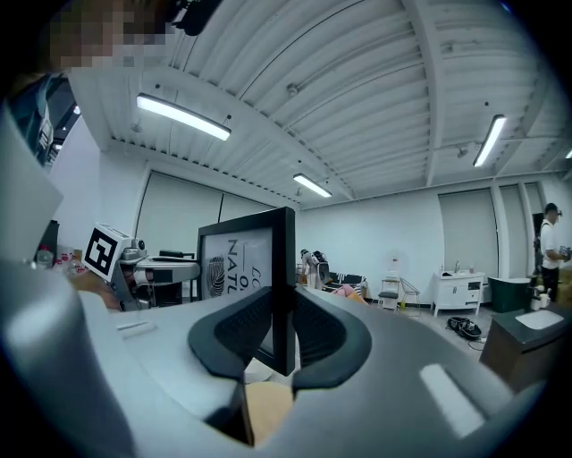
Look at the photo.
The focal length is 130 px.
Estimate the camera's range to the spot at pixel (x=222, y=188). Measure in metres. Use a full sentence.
In this image, the depth of the spot at pixel (x=222, y=188) is roughly 3.206 m.

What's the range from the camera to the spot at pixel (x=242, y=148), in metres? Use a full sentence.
The spot at pixel (x=242, y=148) is at a depth of 2.159 m.

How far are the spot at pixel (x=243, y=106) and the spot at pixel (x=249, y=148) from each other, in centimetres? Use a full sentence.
As the crow flies, the spot at pixel (x=243, y=106) to the spot at pixel (x=249, y=148) is 90.4 cm.

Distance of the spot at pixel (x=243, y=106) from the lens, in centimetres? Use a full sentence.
The estimated depth of the spot at pixel (x=243, y=106) from the camera is 127.8 cm.

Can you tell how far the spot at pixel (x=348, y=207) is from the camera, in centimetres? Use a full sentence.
The spot at pixel (x=348, y=207) appears at a camera distance of 383.6 cm.

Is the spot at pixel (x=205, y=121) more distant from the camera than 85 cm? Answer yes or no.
yes

